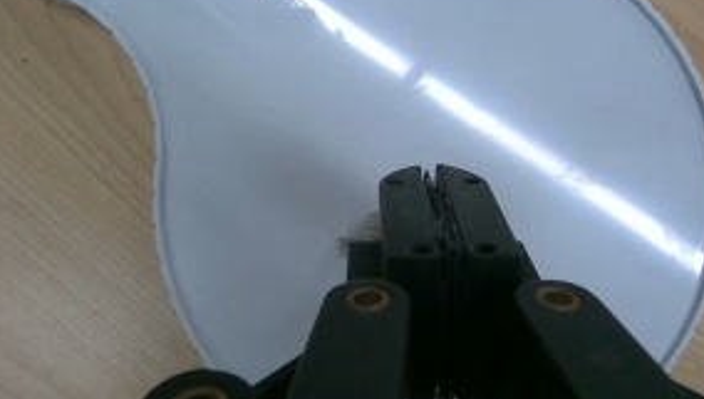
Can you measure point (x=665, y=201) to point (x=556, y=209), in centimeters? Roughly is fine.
3
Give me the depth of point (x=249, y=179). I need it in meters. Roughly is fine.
0.17
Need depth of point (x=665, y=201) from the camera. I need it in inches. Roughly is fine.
6
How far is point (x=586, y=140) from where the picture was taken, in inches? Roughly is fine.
6
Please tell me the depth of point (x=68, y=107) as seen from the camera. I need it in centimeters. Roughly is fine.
18
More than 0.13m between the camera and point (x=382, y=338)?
no
